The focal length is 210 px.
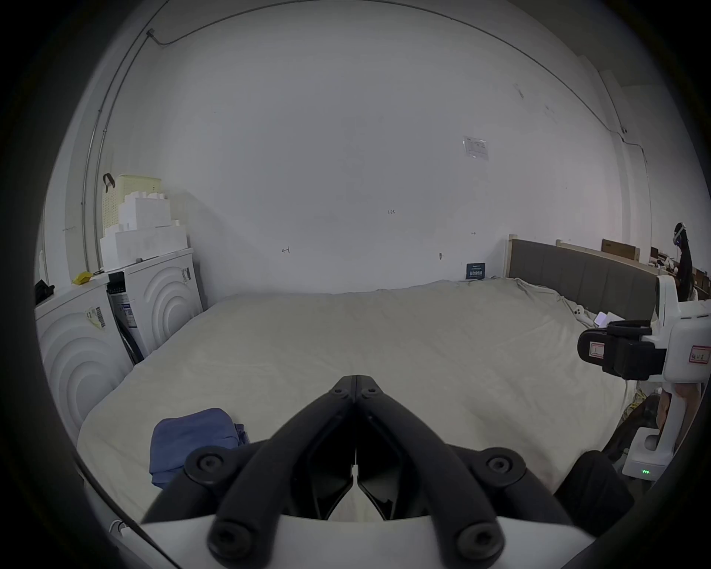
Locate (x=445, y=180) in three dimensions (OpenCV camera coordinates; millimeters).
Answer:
(587, -689, 1195)

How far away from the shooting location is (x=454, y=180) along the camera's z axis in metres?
1.20

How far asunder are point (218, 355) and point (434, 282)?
4.190ft

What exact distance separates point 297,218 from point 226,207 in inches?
18.70

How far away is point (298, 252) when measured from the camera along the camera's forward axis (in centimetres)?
121.8

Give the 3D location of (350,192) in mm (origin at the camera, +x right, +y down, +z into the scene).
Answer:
(-33, -548, 1159)

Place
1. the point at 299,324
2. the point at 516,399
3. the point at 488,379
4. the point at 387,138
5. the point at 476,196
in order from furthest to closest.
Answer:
1. the point at 476,196
2. the point at 387,138
3. the point at 299,324
4. the point at 488,379
5. the point at 516,399

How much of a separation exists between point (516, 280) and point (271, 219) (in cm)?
162.7

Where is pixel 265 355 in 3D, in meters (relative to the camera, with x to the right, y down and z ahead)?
(-0.283, 0.220, 0.597)

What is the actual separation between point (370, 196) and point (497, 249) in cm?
104.3

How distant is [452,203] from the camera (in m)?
1.24

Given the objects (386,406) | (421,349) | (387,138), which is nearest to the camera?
(386,406)

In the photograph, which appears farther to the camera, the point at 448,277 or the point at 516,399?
the point at 448,277

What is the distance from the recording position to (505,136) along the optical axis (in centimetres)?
112.2

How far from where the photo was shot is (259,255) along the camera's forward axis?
1.19 metres

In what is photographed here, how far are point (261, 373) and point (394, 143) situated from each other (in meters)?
1.36

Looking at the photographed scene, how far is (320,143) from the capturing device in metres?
1.06

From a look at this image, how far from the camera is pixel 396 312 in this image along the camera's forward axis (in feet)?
2.99

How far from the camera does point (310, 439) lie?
53 millimetres

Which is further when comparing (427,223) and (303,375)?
(427,223)

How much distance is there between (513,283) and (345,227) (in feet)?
3.79

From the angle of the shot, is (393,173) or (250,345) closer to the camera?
(250,345)

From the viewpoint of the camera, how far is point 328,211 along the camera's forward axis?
117.5cm
